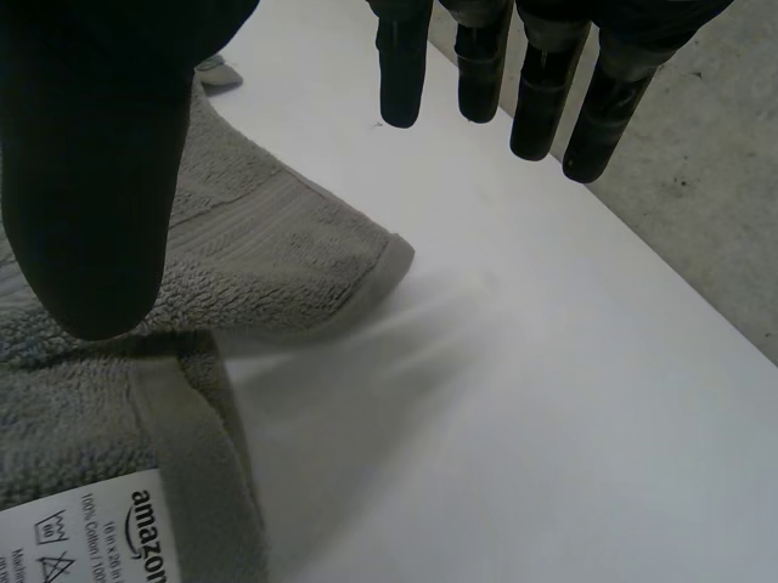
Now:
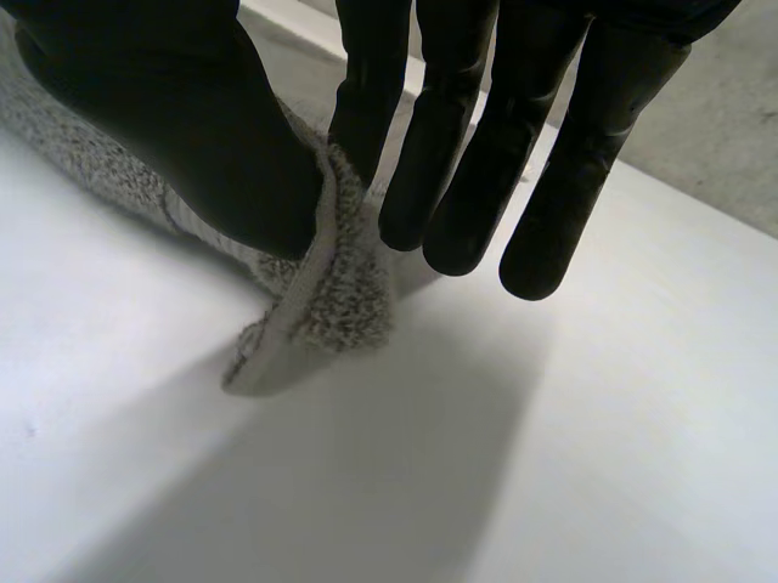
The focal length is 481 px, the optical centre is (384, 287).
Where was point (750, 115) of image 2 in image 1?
out of view
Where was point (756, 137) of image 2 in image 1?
out of view
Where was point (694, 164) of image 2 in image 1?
[768, 315]
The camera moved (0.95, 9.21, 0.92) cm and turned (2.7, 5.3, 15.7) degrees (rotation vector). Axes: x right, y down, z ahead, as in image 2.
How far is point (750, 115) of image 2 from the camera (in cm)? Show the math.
Match in image 1: out of view, so can't triangulate
Depth by eye ≈ 51.9 cm
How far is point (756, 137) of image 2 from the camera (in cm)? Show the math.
Match in image 1: out of view, so can't triangulate
Depth by eye ≈ 52.3 cm
